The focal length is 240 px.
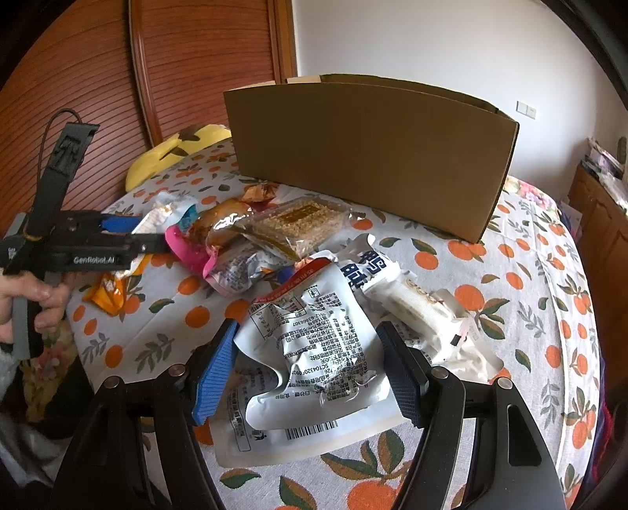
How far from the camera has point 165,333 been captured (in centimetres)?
14.5

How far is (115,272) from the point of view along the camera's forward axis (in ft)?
0.507

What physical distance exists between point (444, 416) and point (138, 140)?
0.932 metres

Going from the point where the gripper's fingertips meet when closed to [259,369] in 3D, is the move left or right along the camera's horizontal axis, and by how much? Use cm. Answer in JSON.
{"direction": "left", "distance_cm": 2.3}

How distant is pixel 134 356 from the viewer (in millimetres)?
129

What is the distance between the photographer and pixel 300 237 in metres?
0.163

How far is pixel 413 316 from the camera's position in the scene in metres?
0.116

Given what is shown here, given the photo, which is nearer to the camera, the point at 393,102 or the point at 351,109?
the point at 393,102

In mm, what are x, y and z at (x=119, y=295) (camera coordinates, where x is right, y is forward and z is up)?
(-156, 154, -30)

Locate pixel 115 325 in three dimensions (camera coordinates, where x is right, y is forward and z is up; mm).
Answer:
(-157, 147, -54)

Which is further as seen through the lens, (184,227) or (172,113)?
(172,113)

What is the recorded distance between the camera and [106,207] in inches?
22.89

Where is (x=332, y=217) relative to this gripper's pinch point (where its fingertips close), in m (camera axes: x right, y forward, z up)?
(0.018, 0.059, 0.070)

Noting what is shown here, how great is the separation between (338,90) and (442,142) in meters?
0.094

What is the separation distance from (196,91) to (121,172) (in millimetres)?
399

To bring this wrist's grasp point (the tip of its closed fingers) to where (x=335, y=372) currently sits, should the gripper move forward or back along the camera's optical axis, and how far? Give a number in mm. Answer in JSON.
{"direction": "back", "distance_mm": 39}

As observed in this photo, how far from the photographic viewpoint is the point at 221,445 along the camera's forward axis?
9.0cm

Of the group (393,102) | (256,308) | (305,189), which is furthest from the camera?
(305,189)

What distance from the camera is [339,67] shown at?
1.516m

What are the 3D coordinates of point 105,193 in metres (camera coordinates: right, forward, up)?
(-0.662, 0.562, 0.219)

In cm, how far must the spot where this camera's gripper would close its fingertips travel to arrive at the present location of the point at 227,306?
6.5

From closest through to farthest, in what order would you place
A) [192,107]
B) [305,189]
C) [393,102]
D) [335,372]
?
[335,372], [393,102], [305,189], [192,107]

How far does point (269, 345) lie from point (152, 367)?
0.315ft

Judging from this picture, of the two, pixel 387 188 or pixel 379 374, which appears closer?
pixel 379 374

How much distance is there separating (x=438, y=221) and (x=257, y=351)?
190 millimetres

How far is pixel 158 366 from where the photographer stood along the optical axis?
0.415ft

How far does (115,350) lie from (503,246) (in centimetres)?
35.7
